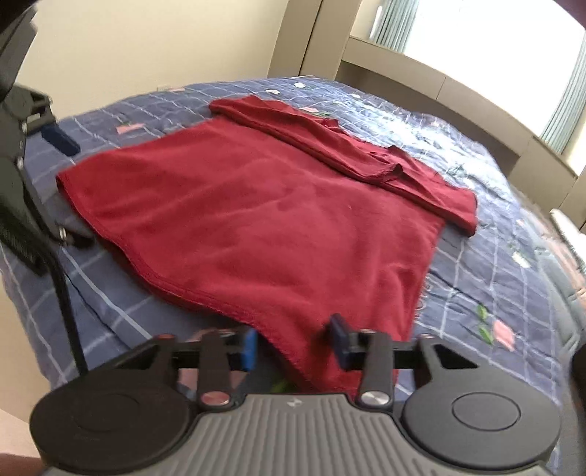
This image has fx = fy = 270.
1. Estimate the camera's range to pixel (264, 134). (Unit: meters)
Approximately 0.406m.
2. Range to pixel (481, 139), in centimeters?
About 146.4cm from the camera.
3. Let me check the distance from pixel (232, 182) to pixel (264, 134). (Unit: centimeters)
Just about 17.8cm.
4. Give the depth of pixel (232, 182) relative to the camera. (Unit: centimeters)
Around 27.4cm.
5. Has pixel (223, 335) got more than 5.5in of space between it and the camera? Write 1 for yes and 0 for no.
0
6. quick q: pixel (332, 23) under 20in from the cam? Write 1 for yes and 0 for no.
0
